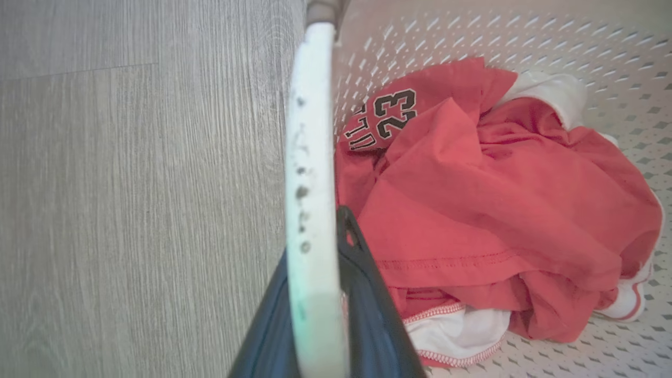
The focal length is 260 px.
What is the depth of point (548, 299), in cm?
16.6
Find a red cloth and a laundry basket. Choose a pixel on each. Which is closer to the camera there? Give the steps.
Red cloth: at (502, 203), depth: about 14.1 cm
Laundry basket: at (596, 40), depth: about 16.5 cm
Comparison: 14.1 < 16.5
Answer: red cloth
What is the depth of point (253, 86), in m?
0.23
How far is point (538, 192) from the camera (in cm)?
16.3
